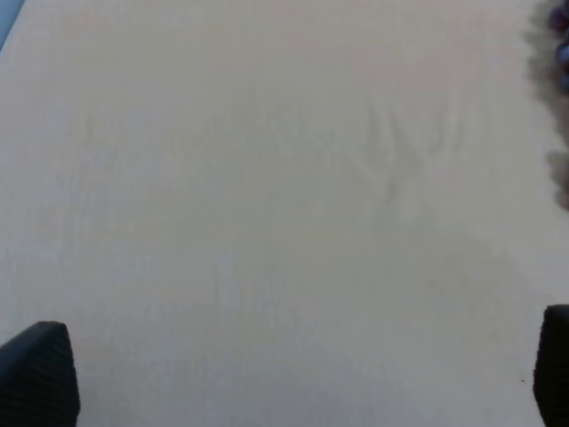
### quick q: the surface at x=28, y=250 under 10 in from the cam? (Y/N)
N

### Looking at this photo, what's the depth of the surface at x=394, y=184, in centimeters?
roughly 44.3 cm

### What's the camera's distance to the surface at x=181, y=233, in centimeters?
roughly 41.9 cm

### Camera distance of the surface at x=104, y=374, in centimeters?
roughly 36.4 cm

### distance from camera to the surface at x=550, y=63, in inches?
roughly 20.2 in

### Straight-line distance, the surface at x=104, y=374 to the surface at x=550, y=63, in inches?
roughly 16.9 in

